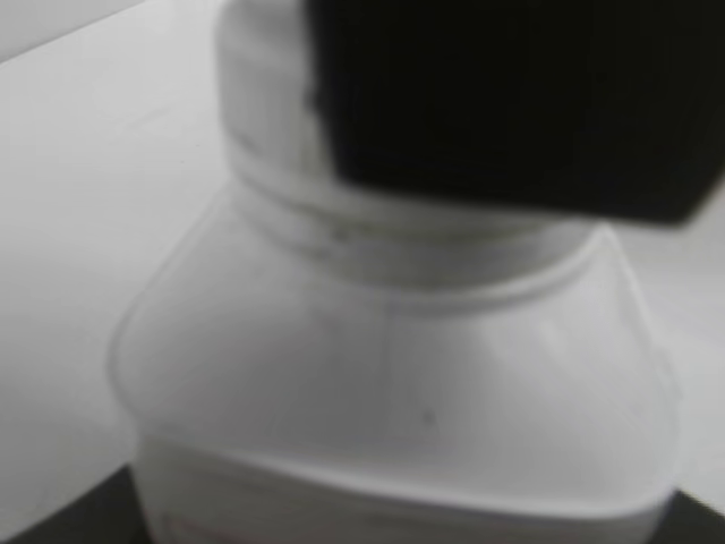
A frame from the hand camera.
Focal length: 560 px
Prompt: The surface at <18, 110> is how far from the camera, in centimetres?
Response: about 34.1 cm

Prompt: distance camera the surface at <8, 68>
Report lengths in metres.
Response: about 0.402 m

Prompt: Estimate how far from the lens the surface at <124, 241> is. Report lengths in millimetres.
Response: about 234 mm

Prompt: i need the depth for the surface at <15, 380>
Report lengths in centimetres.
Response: about 17.3 cm

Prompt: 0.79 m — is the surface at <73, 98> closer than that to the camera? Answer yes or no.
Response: yes

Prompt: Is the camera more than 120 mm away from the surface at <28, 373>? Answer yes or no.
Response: yes

